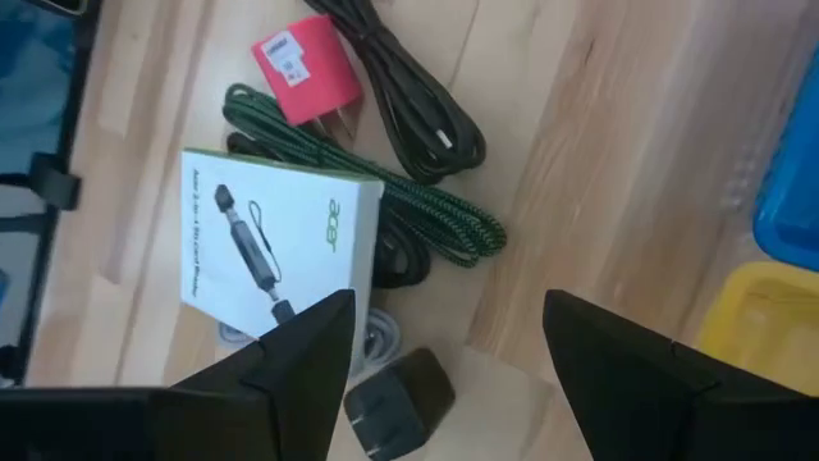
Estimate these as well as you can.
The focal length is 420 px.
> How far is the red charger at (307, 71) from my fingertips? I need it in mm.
about 129 mm
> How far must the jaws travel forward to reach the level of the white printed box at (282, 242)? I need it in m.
about 0.071 m
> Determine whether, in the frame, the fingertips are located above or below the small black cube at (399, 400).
above
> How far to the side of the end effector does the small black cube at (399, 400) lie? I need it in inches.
left by 0.6 in
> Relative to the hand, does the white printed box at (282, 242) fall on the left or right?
left
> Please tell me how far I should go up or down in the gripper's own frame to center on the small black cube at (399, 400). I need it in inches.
down by 2.6 in
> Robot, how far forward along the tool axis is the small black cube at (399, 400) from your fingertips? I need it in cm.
about 3.6 cm
